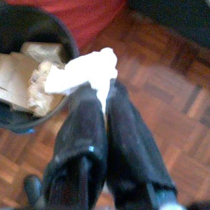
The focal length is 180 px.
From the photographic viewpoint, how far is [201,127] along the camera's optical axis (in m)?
0.703

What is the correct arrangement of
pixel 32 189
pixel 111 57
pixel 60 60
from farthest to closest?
pixel 32 189
pixel 60 60
pixel 111 57

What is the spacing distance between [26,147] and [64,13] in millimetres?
502

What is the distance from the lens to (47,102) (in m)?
0.511

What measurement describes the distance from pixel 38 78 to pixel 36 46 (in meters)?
0.100

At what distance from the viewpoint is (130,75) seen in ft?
2.336

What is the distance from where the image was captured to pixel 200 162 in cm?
69.6

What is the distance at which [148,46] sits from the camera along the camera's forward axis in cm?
72.3

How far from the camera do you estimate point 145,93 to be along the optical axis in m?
0.707

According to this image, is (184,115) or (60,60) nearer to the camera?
(60,60)

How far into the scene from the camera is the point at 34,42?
0.537 metres

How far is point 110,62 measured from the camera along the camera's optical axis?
0.314ft

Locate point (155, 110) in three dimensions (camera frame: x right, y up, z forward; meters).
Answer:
(0.197, -0.023, 0.703)

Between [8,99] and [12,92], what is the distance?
0.028m

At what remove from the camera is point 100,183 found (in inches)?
2.47

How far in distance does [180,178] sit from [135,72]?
0.446 m

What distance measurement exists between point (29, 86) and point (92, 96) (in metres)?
0.525

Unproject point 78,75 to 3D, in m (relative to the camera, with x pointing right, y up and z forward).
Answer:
(-0.013, 0.014, 0.084)

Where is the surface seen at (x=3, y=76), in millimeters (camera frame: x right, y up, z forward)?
(-285, 79, 479)

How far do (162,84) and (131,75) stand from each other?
124mm

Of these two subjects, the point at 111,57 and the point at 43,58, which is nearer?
the point at 111,57

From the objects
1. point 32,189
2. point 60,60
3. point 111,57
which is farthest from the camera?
point 32,189

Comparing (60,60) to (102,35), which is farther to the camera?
(102,35)
